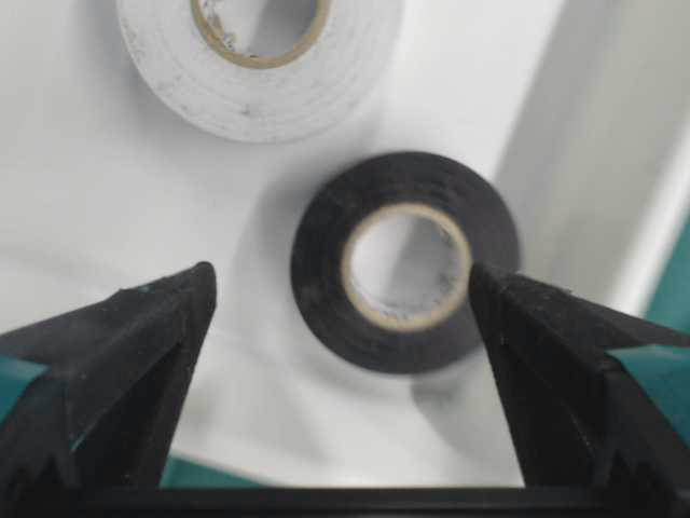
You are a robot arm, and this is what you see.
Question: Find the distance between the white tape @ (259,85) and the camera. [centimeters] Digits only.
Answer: 18.5

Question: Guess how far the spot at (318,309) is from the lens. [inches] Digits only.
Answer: 7.7

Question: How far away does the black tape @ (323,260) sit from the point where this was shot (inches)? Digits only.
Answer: 7.6

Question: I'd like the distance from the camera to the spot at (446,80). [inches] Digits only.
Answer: 8.1

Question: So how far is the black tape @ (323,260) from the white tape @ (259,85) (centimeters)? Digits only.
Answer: 5.1

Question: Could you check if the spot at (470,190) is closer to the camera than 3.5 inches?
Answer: no

